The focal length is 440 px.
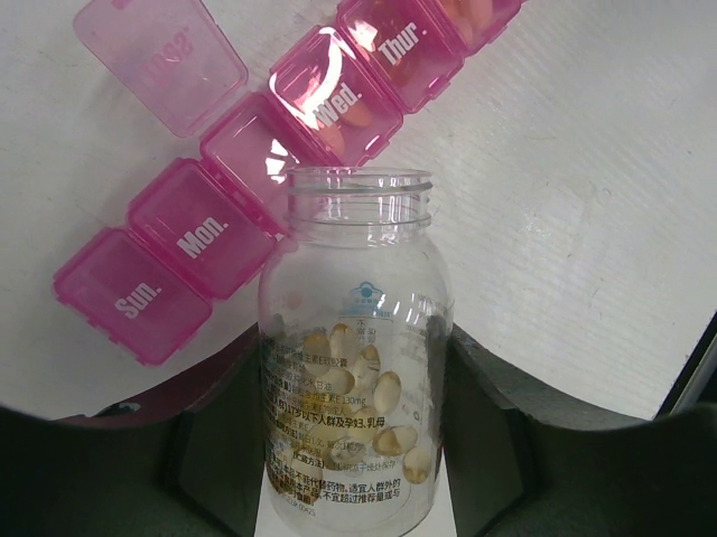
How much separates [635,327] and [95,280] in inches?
9.12

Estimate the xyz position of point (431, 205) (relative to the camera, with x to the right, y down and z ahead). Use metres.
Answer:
(0.028, -0.028, 0.173)

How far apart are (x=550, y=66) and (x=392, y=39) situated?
7.9 centimetres

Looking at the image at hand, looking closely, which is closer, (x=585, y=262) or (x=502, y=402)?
(x=502, y=402)

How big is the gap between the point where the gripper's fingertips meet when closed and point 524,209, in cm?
9.1

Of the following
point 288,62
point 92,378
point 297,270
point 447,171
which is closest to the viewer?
point 297,270

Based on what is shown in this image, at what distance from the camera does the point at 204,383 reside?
0.293ft

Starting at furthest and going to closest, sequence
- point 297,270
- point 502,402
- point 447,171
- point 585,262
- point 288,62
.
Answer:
1. point 585,262
2. point 447,171
3. point 288,62
4. point 297,270
5. point 502,402

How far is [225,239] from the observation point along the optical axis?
13.2 centimetres

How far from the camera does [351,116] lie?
13.6cm

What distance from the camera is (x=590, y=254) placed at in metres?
0.199

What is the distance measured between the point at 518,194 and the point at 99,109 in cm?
15.5

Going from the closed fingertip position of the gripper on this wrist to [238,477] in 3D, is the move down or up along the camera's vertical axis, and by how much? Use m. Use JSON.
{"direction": "down", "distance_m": 0.027}

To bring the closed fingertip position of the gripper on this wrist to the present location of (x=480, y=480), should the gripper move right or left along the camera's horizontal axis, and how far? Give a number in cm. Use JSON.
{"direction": "right", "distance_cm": 2.6}

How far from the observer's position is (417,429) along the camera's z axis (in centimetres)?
10.8

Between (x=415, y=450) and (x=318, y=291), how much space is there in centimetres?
4.7

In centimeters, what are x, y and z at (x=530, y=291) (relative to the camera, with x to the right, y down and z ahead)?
(7.5, 0.7, 19.4)

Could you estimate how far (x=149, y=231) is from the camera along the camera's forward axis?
0.414ft

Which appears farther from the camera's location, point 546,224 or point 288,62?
point 546,224

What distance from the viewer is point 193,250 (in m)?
0.130

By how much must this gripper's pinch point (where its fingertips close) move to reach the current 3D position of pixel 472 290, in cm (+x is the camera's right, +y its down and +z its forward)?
(4.8, -1.1, 3.6)

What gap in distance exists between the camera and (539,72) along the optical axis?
175 mm

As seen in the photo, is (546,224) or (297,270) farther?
(546,224)

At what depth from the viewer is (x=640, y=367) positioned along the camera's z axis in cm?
22.2

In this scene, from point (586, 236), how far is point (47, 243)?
0.210 m

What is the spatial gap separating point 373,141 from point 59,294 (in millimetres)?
103

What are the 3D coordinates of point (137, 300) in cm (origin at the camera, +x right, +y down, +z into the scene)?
(-6.6, 0.7, 12.9)
